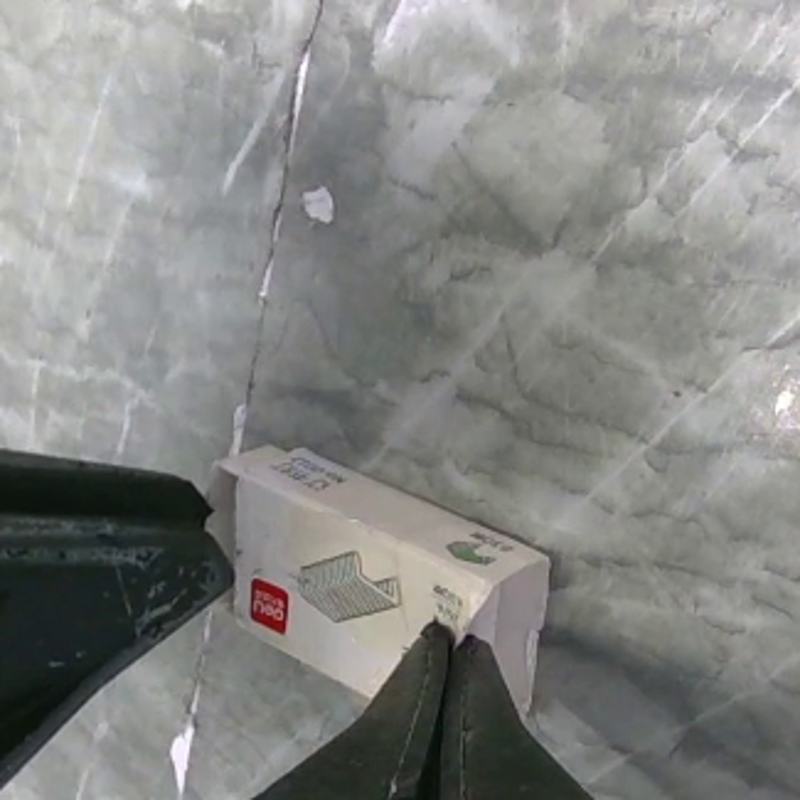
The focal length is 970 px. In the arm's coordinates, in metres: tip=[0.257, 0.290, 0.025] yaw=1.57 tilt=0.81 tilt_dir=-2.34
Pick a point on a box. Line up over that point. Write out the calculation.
Box: pixel (363, 582)
Going straight down, the gripper lands at: (502, 633)
Error right in the picture ~ -0.016 m
Error up in the picture ~ 0.011 m
Picture right, in the arm's axes = (cos(yaw), sin(yaw)) = (cos(1.57), sin(1.57)) = (0.001, 1.000)
Picture up, in the arm's axes = (-sin(yaw), cos(yaw)) = (-1.000, 0.001)
Move = error right * picture right + error up * picture up = -0.016 * (0.001, 1.000) + 0.011 * (-1.000, 0.001) = (-0.011, -0.016) m
New position = tip + move = (0.257, 0.290) + (-0.011, -0.016) = (0.246, 0.274) m
Distance to move = sqrt((-0.011)**2 + (-0.016)**2) = 0.019 m
Lined up before moving (within 0.02 m)? 0.019 < 0.02, so yes
